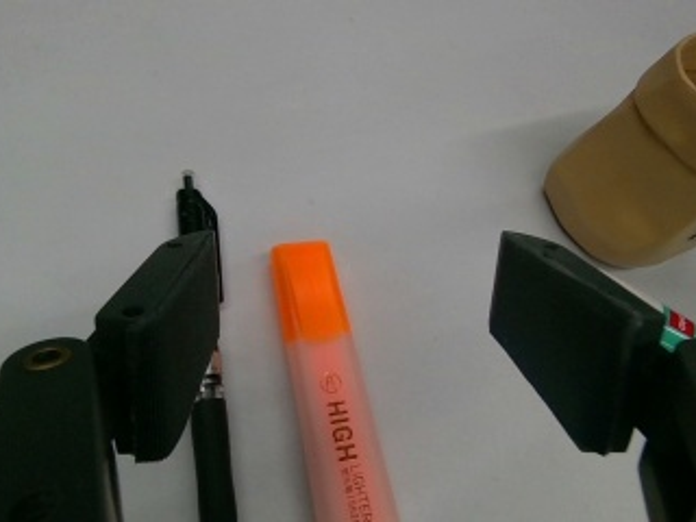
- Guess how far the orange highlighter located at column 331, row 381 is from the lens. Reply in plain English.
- 15.9 centimeters or so.
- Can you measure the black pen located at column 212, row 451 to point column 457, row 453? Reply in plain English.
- Somewhere around 8.5 centimeters.
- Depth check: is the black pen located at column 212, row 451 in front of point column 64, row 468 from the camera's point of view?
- no
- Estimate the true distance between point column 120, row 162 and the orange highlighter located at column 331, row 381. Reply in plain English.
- My estimate is 13.1 centimeters.
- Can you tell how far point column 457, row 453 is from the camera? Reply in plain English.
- 16.9 centimeters or so.
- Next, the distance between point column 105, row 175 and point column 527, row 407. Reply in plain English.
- Somewhere around 19.4 centimeters.
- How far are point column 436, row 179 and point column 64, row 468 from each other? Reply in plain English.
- ~20.5 centimeters
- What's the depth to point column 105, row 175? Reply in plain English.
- Approximately 19.4 centimeters.
